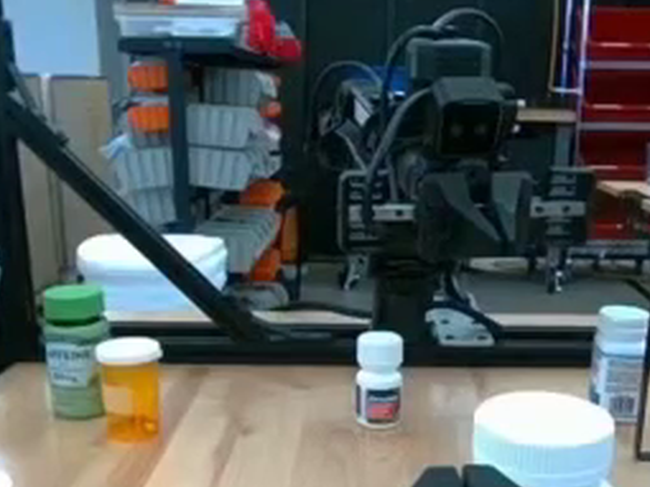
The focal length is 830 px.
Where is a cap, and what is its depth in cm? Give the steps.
Pixel: (544, 437)
Edges: (472, 441), (613, 441)
Size in the image = 613 - 472 = 141 px
Actual size ~ 4.9 cm
Depth = focal length * actual size / size in the image = 830 * 4.9 / 141 = 28.8 cm
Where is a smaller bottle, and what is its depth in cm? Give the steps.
Pixel: (381, 350)
Edges: (378, 332), (378, 427)
Size in the image = 427 - 332 = 95 px
Actual size ~ 7.1 cm
Depth = focal length * actual size / size in the image = 830 * 7.1 / 95 = 62.0 cm
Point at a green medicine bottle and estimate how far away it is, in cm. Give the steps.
Pixel: (75, 302)
Edges: (76, 286), (76, 416)
Size in the image = 416 - 286 = 130 px
Actual size ~ 9.9 cm
Depth = focal length * actual size / size in the image = 830 * 9.9 / 130 = 63.2 cm
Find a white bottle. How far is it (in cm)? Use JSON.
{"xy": [623, 322], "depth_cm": 61.7}
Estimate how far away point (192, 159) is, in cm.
280.3
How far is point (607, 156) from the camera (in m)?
3.799
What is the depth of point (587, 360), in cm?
75.6
